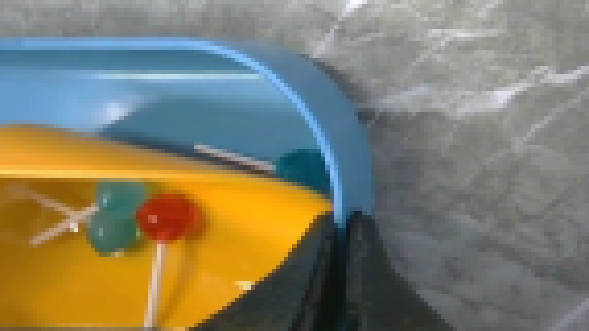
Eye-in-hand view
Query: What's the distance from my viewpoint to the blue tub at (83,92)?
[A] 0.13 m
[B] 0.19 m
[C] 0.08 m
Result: B
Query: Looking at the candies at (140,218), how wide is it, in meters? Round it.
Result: 0.02 m
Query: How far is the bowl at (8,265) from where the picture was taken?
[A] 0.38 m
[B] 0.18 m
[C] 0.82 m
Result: B
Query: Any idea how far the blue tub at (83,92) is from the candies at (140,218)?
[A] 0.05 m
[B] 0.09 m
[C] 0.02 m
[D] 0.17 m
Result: A
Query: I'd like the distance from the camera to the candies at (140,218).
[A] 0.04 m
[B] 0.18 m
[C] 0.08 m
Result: B
